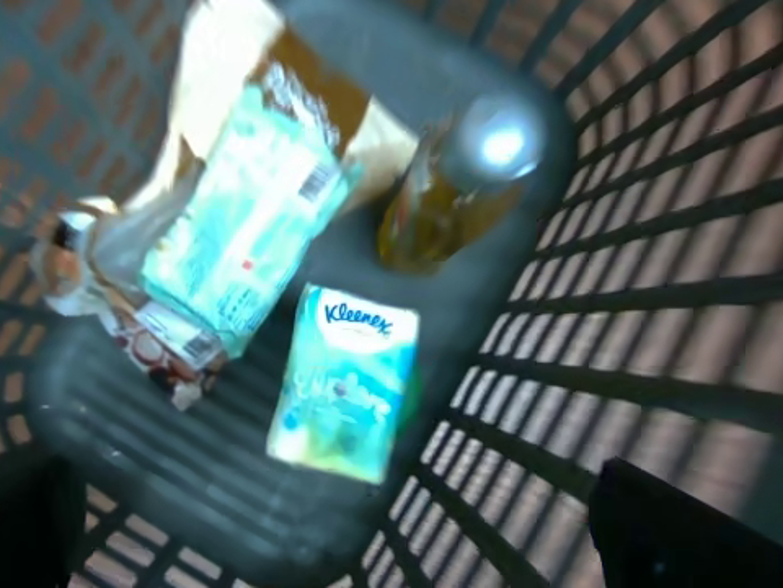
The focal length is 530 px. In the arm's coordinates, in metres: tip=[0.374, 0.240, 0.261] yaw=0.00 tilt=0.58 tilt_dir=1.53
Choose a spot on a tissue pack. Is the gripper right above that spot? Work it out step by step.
Tissue pack: pixel (345, 384)
Going straight down, the gripper lands at: (319, 414)
Gap right in the image ≈ 0.011 m
Gap up in the image ≈ 0.012 m
Image right, in the arm's axes = (cos(yaw), sin(yaw)) = (cos(0.00), sin(0.00)) = (1.000, 0.000)
Image up, in the arm's axes = (-sin(yaw), cos(yaw)) = (0.000, 1.000)
Move = gap right · image right + gap up · image up = 0.011 · (1.000, 0.000) + 0.012 · (0.000, 1.000) = (0.011, 0.012) m
New position = tip + move = (0.374, 0.240) + (0.011, 0.012) = (0.385, 0.252) m
Distance to move = √(0.011² + 0.012²) = 0.016 m
Lined up (within 0.02 m)? 0.016 < 0.02, so yes
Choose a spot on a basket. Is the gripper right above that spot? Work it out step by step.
Basket: pixel (654, 245)
Going straight down, the gripper lands at: (319, 414)
Gap right in the image ≈ 0.134 m
Gap up in the image ≈ 0.068 m
Image right, in the arm's axes = (cos(yaw), sin(yaw)) = (cos(0.00), sin(0.00)) = (1.000, 0.000)
Image up, in the arm's axes = (-sin(yaw), cos(yaw)) = (0.000, 1.000)
Move = gap right · image right + gap up · image up = 0.134 · (1.000, 0.000) + 0.068 · (0.000, 1.000) = (0.134, 0.068) m
New position = tip + move = (0.374, 0.240) + (0.134, 0.068) = (0.508, 0.308) m
Distance to move = √(0.134² + 0.068²) = 0.150 m
Lined up (within 0.02 m)? 0.150 ≥ 0.02, so no
